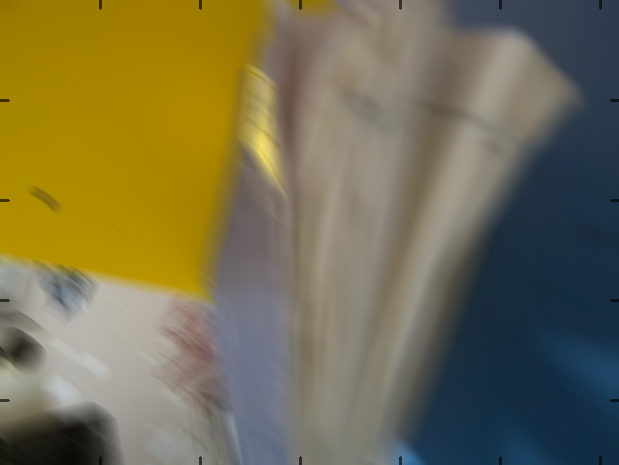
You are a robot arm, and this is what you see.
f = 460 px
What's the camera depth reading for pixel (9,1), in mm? ~232 millimetres
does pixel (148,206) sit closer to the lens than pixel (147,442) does yes
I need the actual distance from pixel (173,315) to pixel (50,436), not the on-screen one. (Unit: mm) ~414 millimetres
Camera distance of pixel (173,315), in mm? ~751 millimetres
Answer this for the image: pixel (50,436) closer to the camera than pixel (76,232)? no
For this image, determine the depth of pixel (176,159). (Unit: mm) ~276 millimetres
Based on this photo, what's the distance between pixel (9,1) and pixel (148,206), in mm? ~114 millimetres
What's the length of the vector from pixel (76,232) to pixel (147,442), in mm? ~651 millimetres
